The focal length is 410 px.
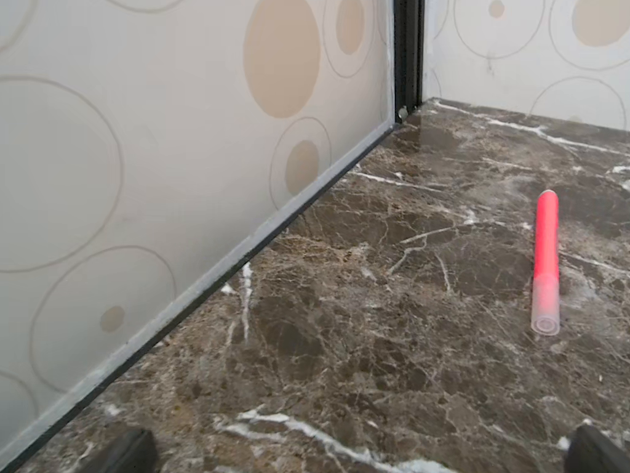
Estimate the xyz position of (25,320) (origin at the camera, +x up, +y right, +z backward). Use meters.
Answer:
(-0.047, -0.174, -0.274)

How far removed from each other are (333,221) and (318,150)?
141mm

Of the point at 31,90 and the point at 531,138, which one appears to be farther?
the point at 531,138

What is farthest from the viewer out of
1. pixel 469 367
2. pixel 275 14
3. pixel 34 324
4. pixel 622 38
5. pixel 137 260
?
pixel 622 38

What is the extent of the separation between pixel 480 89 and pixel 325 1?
0.236 meters

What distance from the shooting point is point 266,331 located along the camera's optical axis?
26.9 cm

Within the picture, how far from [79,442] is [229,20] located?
0.277 m

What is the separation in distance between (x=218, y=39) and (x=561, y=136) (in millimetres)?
345

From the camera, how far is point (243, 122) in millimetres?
364

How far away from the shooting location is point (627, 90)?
1.355 feet

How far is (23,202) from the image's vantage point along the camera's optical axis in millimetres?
254

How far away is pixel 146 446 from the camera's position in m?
0.099

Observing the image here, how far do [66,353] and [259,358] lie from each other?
0.462 ft

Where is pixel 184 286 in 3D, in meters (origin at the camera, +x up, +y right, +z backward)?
(-0.038, -0.107, -0.365)

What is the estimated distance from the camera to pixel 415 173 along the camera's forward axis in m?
0.385

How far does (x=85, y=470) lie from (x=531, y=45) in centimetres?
53.3

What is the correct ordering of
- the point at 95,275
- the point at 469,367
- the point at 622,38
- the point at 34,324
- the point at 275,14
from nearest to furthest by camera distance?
the point at 469,367
the point at 34,324
the point at 95,275
the point at 275,14
the point at 622,38

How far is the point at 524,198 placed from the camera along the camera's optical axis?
0.336 m

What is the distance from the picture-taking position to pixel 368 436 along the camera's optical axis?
0.210 metres

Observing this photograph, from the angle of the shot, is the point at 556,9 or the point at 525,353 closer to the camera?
the point at 525,353

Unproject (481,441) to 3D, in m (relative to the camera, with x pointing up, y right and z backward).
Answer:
(-0.093, 0.082, -0.199)

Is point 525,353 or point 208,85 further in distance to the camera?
point 208,85

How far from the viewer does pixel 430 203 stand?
34.8 centimetres
